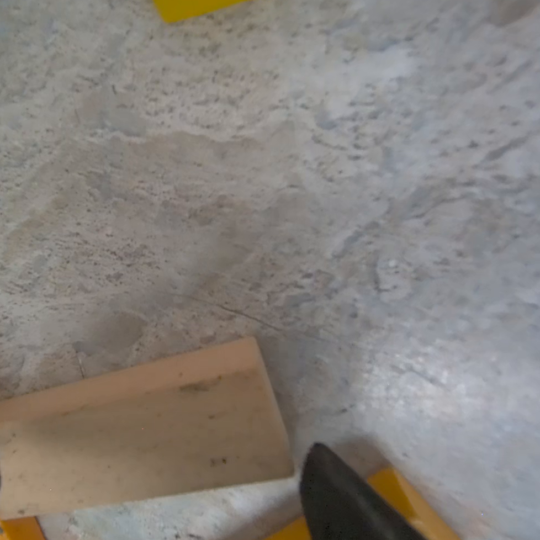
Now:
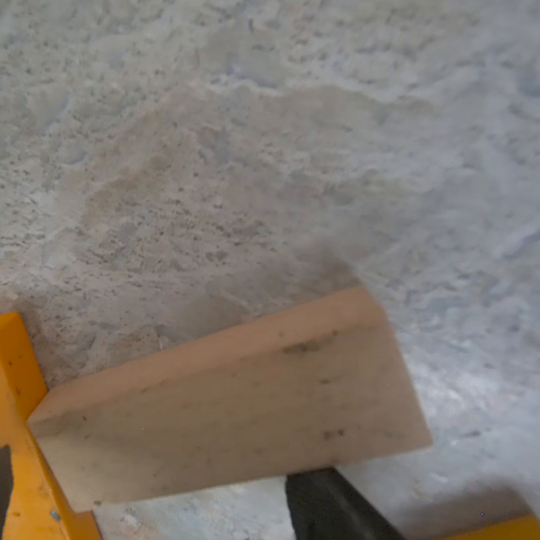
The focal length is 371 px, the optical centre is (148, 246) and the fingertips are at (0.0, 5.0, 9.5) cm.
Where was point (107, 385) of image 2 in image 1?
[35, 407]
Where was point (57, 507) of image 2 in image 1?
out of view
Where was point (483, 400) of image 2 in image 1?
[342, 380]
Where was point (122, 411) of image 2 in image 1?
[47, 430]
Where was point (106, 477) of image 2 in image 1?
[30, 489]
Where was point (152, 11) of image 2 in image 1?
[38, 83]
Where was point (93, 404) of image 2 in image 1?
[22, 422]
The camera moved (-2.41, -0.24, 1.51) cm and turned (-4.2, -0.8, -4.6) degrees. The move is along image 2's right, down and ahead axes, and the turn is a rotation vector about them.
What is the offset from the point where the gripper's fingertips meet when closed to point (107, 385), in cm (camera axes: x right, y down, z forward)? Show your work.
Match in image 1: (35, 407)
Lens distortion: small
Corrected for the turn = (35, 407) rotated by (4.2, 0.8, 4.6) degrees = (33, 366)
Shift in x = 33 − 107 = -74 px
Pixels from centre = 33 − 148 = -115 px
Depth = (focal length × move right − pixels from centre × move ahead) / shift = (371 × (-2.41) − (-115) × 1.51) / (-74) = (-894.11 − (-173.65)) / (-74) = -720.46 / (-74) = 9.7 cm
Right of the camera ≈ -1.1 cm
Down from the camera ≈ 3.4 cm
Offset = (right, down, depth) − fingertips = (-1.1, 3.4, 9.7) − (0.0, 5.0, 9.5) = (-1.1, -1.6, 0.2) cm
Between the fingers? maybe
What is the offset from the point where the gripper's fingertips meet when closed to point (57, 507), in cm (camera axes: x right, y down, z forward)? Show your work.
Match in image 1: out of view, so can't triangulate
Depth ≈ 10.5 cm
Right of the camera ≈ -2.6 cm
Down from the camera ≈ 6.9 cm
Offset = (right, down, depth) − fingertips = (-2.6, 6.9, 10.5) − (0.0, 5.0, 9.5) = (-2.6, 1.9, 1.0) cm
Between the fingers? no
